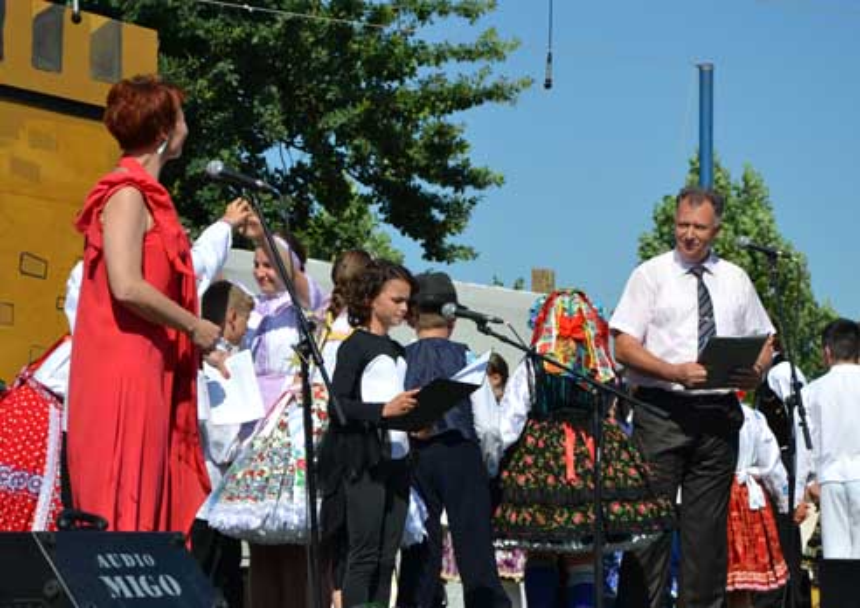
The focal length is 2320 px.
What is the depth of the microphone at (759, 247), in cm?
1136.5
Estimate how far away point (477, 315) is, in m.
9.200
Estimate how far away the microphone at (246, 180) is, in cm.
746.3
